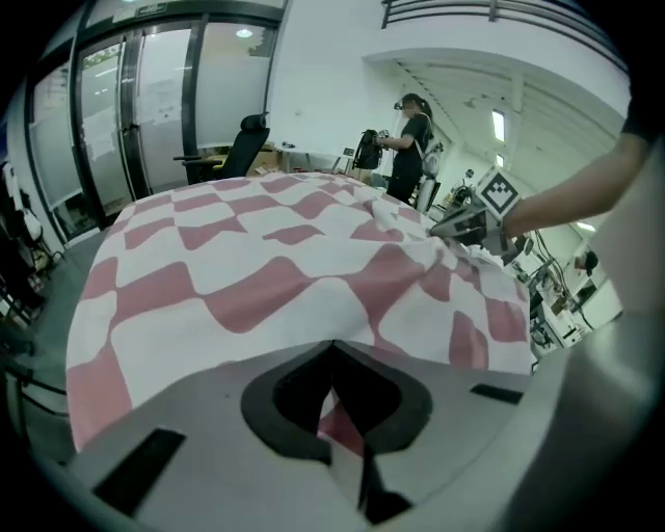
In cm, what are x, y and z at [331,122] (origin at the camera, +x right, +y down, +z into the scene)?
(0.3, -211.9, 183.3)

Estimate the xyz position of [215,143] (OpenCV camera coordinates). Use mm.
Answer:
(-1542, -1617, 1476)

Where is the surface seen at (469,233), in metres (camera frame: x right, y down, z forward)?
(0.285, -0.067, 0.261)

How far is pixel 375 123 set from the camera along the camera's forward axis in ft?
7.087

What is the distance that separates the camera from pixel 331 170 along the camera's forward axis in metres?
2.002

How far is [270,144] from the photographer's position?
1514 millimetres

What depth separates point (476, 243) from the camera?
27.0 cm

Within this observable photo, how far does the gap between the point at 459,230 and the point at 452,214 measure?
1.61 inches

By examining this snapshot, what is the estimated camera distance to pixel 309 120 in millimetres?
1675

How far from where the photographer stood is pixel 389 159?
2.951 meters

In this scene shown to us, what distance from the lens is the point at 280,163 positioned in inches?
63.70

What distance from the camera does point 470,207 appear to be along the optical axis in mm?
232

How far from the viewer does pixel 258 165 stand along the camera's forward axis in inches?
58.49
